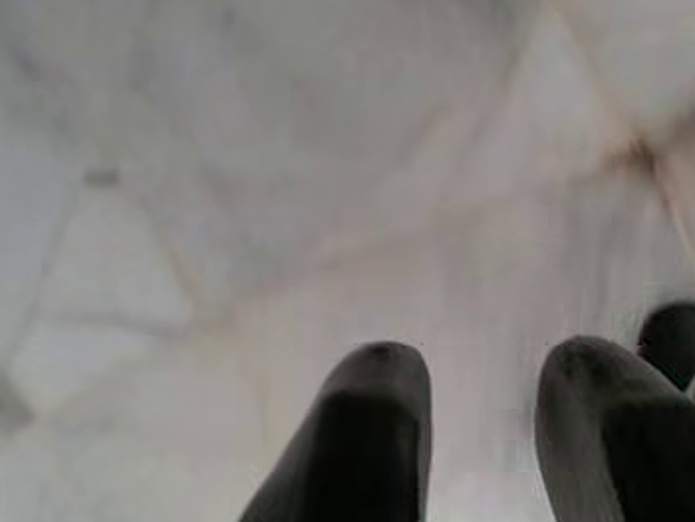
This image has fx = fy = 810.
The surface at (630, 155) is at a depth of 24.4 inches.
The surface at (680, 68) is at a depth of 24.1 inches.
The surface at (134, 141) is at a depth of 30.7 inches.
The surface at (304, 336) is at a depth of 27.7 inches.
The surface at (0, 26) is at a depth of 34.1 inches.
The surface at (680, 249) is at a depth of 23.9 inches.
